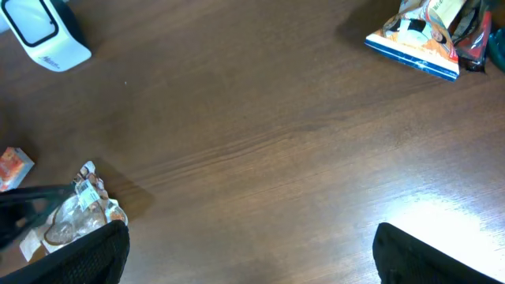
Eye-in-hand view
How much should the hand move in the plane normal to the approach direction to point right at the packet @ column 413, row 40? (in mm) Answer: right by 230mm, up by 52mm
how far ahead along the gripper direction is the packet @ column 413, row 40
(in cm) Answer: roughly 31.8cm
